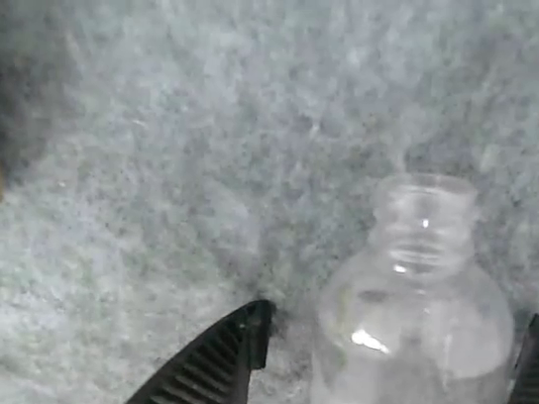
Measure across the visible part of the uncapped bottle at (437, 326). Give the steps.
Actual size ≈ 4.9 cm
Opposite edges: (315, 322), (515, 329)
Size in pixels = sqrt((515 - 315)^2 + (329 - 322)^2) = 200 px
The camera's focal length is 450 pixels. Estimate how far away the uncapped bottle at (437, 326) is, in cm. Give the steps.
Depth = focal length * actual size / size in pixels = 450 * 4.9 / 200 = 11.0 cm
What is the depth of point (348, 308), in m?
0.107
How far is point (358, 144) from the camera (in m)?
0.099
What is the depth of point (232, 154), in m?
0.101
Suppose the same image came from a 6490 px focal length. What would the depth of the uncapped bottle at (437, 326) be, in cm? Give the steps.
Depth = focal length * actual size / size in pixels = 6490 * 4.9 / 200 = 159.0 cm
